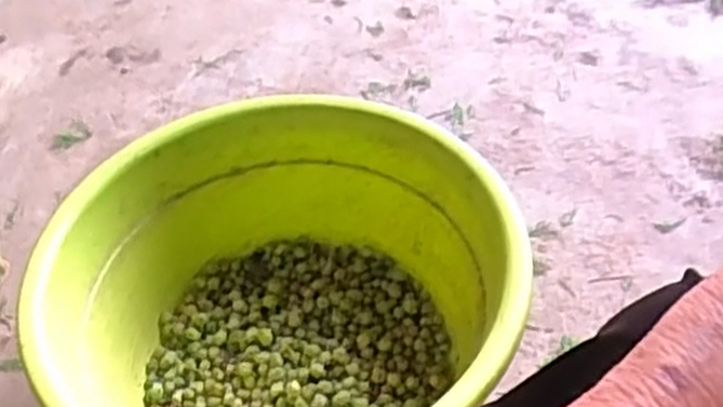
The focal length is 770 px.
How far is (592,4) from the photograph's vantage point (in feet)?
4.18

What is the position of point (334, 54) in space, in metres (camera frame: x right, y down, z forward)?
(-0.042, -0.232, 1.212)

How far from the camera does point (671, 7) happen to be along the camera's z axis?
4.112 ft

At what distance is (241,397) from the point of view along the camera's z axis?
2.578 feet

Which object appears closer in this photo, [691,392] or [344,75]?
[691,392]

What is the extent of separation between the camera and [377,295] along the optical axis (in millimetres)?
858

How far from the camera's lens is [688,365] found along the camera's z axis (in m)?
0.24

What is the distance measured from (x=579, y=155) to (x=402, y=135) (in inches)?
13.17

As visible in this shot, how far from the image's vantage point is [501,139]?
106.5cm

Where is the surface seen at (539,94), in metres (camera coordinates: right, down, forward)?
(0.256, -0.156, 1.124)

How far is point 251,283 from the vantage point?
2.934 ft

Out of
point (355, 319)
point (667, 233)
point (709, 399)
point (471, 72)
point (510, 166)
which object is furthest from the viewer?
point (471, 72)

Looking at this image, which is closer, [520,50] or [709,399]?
[709,399]

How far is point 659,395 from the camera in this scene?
242 millimetres

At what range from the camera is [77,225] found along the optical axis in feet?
2.48

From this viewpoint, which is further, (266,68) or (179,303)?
(266,68)

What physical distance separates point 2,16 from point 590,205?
1007 mm

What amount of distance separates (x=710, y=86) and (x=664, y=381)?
0.98m

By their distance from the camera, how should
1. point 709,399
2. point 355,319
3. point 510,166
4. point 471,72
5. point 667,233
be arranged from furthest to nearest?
point 471,72, point 510,166, point 667,233, point 355,319, point 709,399

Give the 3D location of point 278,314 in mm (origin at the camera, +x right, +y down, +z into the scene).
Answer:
(-92, 123, 845)

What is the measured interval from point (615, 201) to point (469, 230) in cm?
29.3

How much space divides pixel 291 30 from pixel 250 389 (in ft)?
2.23

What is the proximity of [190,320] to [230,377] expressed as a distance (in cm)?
8.8
